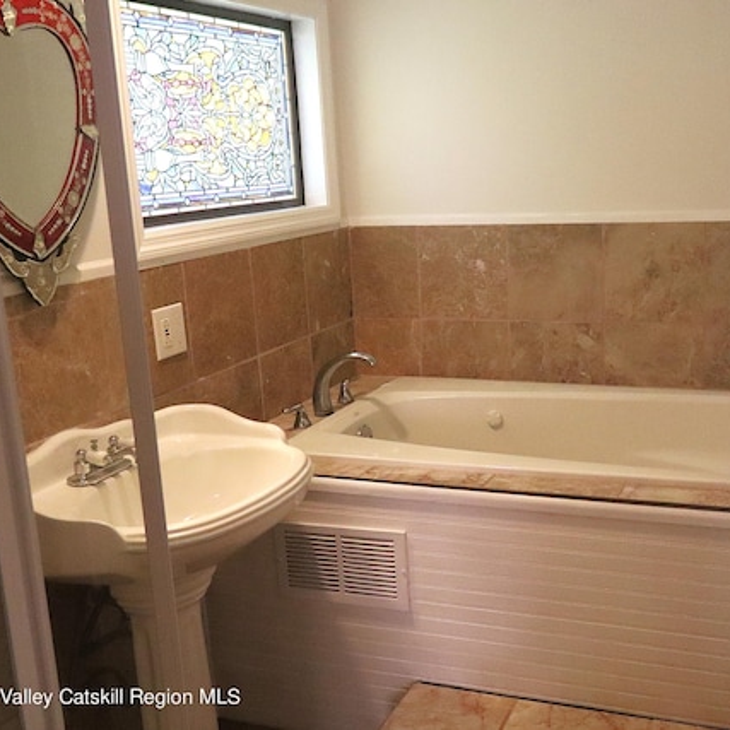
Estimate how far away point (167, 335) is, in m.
2.414
